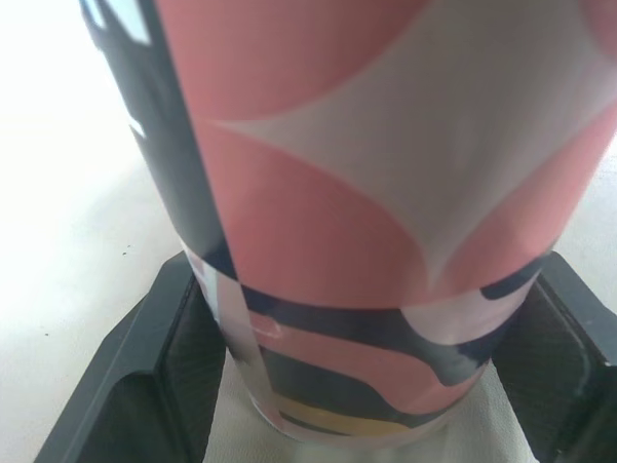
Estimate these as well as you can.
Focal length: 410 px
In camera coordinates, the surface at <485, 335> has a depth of 60 mm.
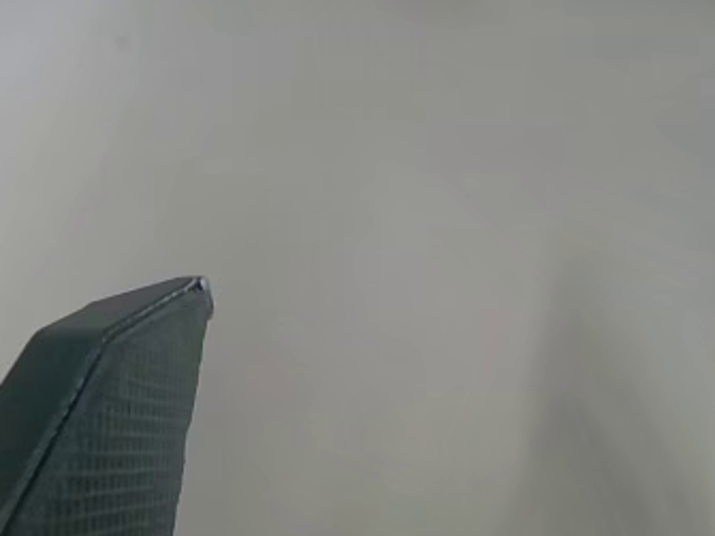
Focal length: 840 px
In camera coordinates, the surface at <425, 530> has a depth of 129 mm.
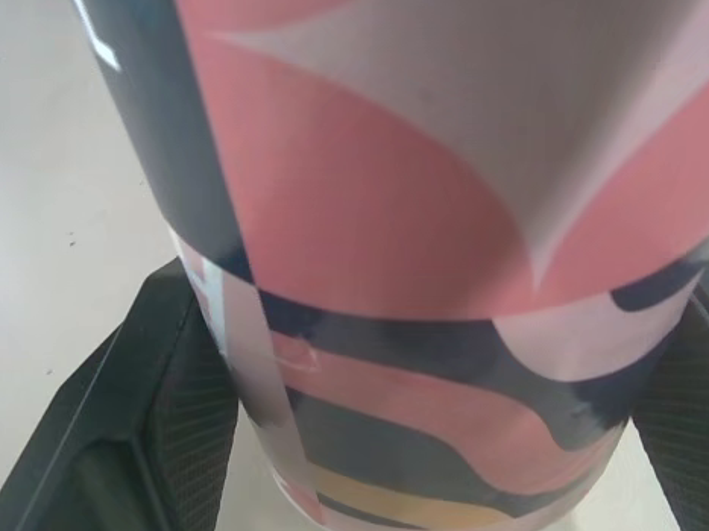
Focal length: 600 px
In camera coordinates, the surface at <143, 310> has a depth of 69 mm.
